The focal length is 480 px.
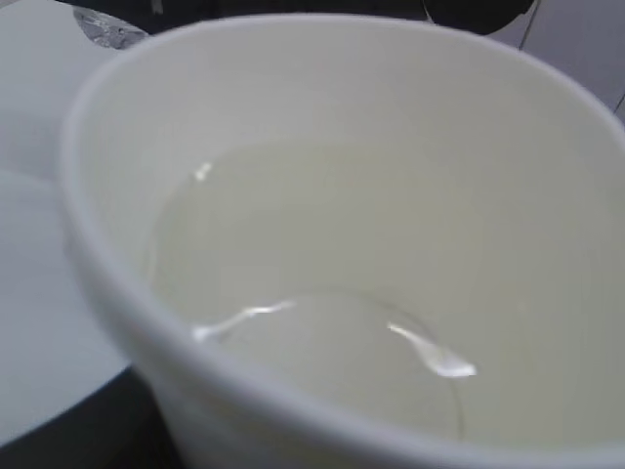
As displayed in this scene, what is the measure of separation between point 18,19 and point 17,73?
0.149 metres

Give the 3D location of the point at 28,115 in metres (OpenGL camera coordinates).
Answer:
(-0.244, 0.089, -0.417)

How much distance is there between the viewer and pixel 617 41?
70.8cm

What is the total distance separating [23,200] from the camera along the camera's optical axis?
13.20 inches

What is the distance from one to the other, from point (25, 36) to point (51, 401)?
1.510 ft

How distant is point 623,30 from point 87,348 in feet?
2.620

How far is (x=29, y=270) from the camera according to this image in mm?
290

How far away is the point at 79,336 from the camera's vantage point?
0.852ft

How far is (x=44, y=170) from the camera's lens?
363 millimetres

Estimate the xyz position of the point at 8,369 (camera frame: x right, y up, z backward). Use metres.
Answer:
(-0.151, -0.075, -0.241)

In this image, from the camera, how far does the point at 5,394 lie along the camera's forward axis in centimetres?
23.1

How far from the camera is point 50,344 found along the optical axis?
25.4 centimetres

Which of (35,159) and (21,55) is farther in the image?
(21,55)

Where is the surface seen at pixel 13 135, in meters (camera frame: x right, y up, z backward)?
(-0.242, 0.067, -0.392)

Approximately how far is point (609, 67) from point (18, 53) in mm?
782

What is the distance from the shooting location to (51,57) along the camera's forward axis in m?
0.505

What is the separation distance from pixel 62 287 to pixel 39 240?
4.6 centimetres

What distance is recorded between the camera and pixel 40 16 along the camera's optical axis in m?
0.583

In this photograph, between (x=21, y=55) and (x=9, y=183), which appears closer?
(x=9, y=183)

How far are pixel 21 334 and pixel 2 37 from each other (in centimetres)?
41.8
